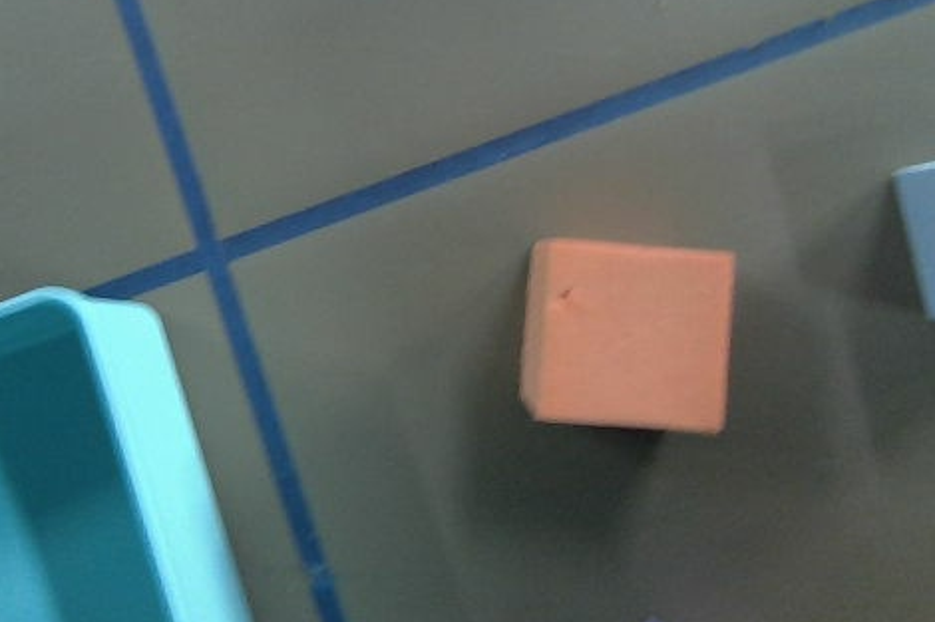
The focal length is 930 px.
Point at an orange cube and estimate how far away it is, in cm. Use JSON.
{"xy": [629, 330], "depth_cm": 31.8}
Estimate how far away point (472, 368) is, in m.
0.38
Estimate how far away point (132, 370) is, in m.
0.32
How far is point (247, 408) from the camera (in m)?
0.38
